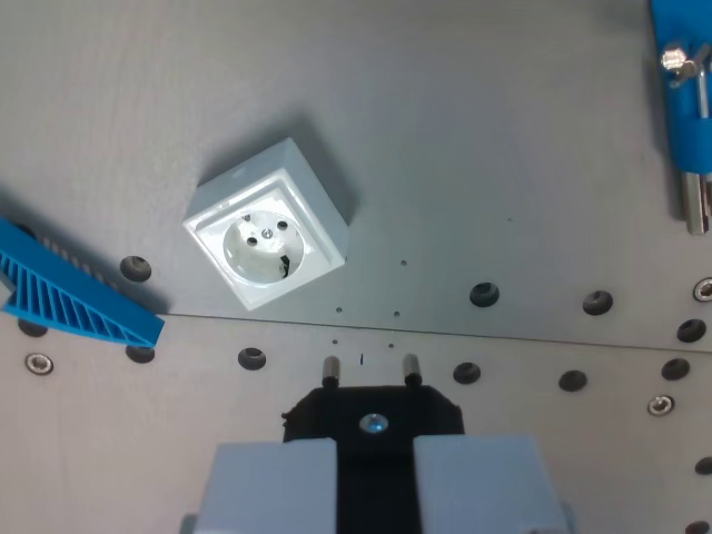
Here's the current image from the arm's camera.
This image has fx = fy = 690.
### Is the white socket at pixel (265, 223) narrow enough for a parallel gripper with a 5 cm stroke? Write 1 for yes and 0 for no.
0

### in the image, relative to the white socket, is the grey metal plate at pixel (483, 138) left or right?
Right

